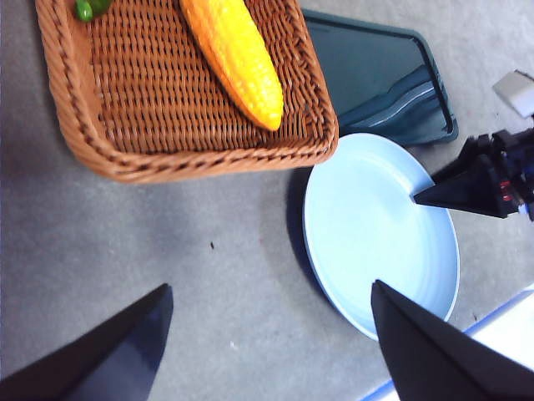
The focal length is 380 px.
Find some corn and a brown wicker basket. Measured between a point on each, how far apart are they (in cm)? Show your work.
Corn: pixel (233, 54), depth ≈ 29.3 cm
Brown wicker basket: pixel (125, 159), depth ≈ 20.8 cm
Gap in the image plane ≈ 10.3 cm
Depth gap = 29.3 - 20.8 = 8.5 cm
Straight-line distance = √(gap in the image plane² + depth gap²) = √(10.3² + 8.5²) = 13.4 cm
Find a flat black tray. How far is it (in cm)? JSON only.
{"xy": [375, 75], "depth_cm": 46.4}
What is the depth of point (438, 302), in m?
0.386
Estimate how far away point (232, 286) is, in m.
0.290
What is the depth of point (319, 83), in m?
0.314
